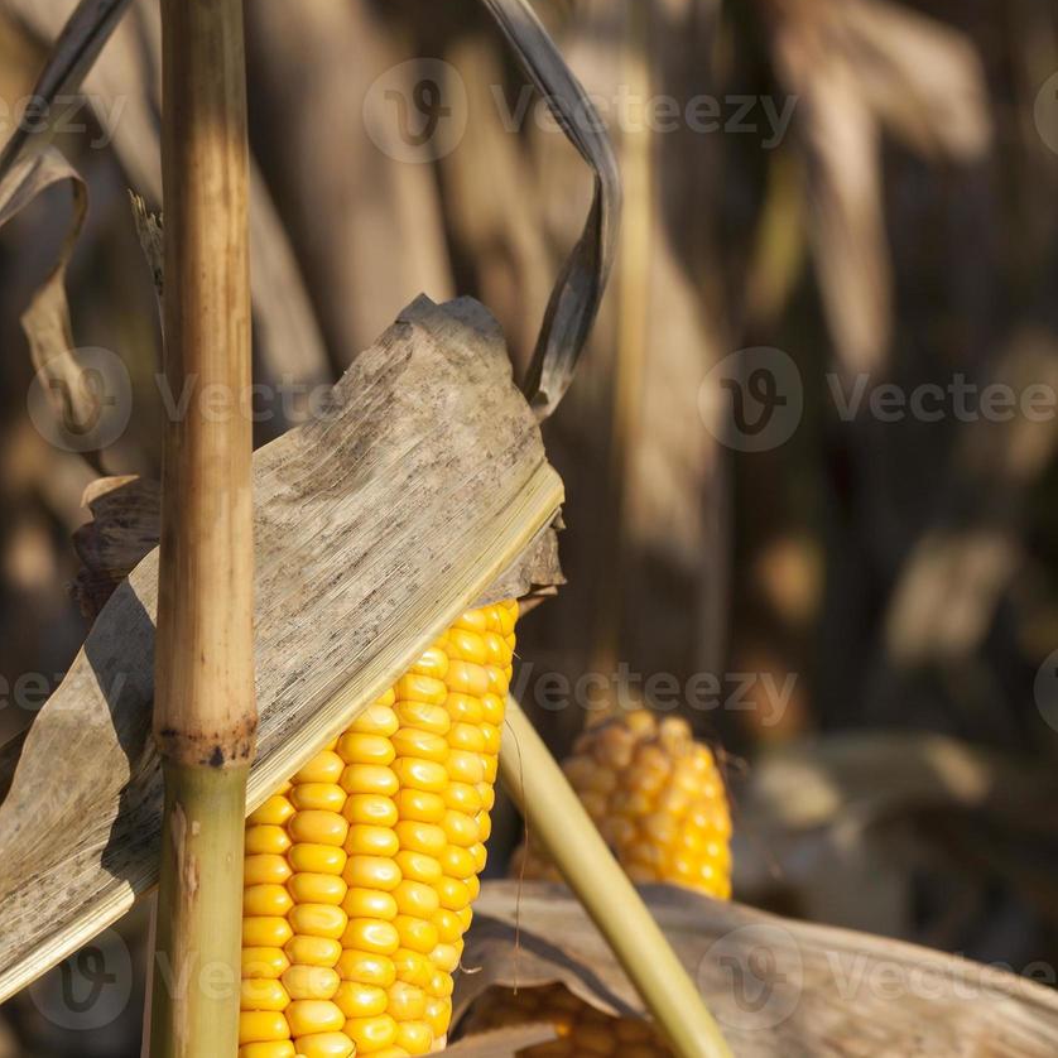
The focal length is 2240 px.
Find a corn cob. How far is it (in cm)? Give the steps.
Pixel: (378, 862)
Edge pixels: (297, 1054), (493, 605)
Apparent size = √((493 − 297)² + (1054 − 605)²) = 490 px
Physical size ≈ 9.4 cm
Depth = focal length × physical size / apparent size = 2240 × 9.4 / 490 = 43.0 cm
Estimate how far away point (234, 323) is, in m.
0.387
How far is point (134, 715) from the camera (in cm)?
41.4
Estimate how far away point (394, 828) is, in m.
0.432
